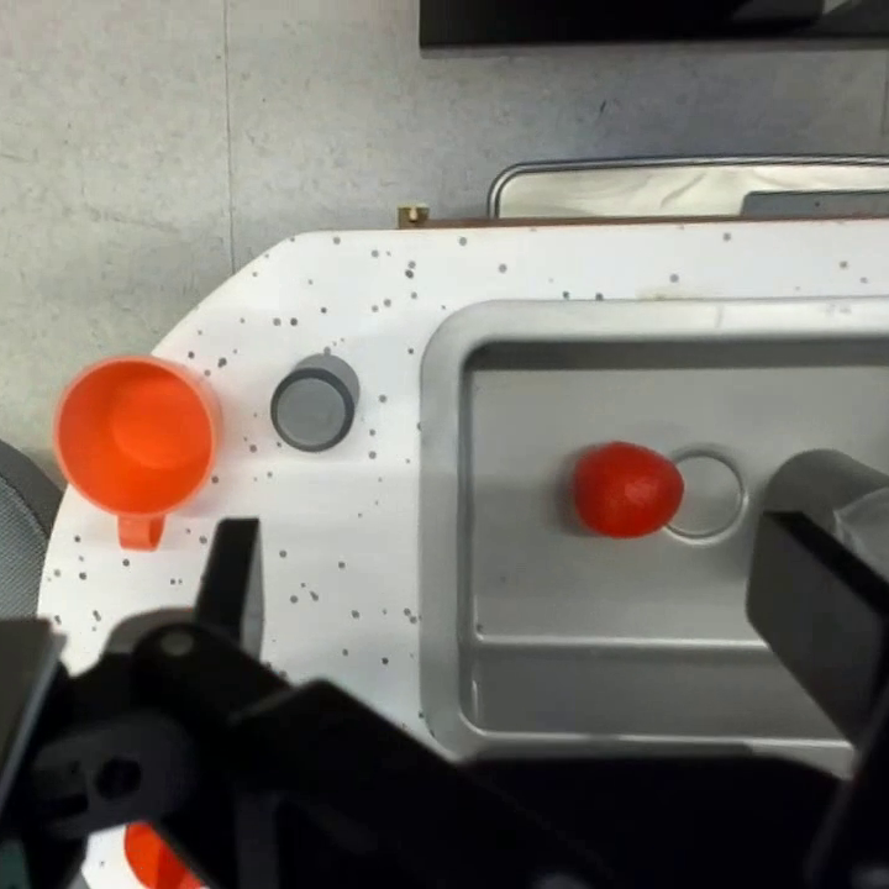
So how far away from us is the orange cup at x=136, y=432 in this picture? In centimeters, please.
Approximately 34.8 cm.
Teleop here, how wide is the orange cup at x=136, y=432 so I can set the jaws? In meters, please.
That'd be about 0.059 m.
